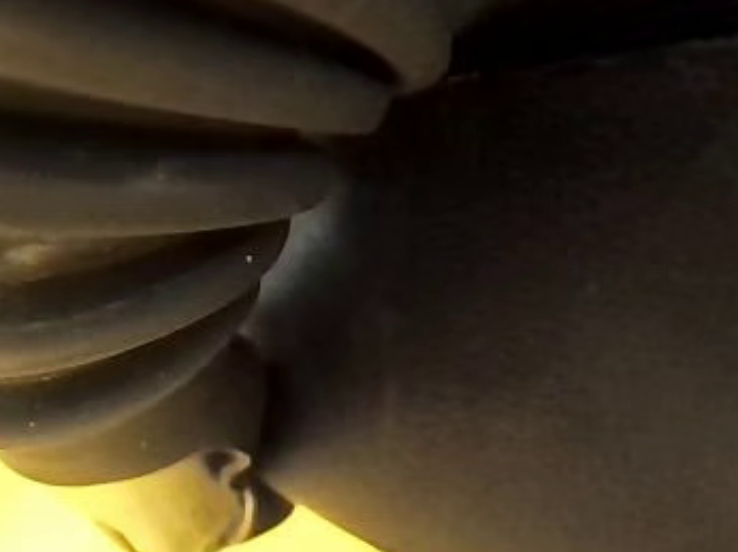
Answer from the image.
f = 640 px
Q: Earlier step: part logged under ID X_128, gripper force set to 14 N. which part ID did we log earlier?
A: X_128
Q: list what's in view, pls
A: Dark curved ridges or folds, a broad plain dark surface, a small curled piece and a bright yellow background area.
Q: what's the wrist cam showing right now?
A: A dim, blurry close-up of dark ridged or folded shapes beside a broad dark surface, with bright yellow light showing along the bottom.
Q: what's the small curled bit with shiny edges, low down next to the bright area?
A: Can't tell for sure; it looks like a crumpled or curled piece of thin material catching the light.
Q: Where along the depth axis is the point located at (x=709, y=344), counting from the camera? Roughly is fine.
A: 7cm
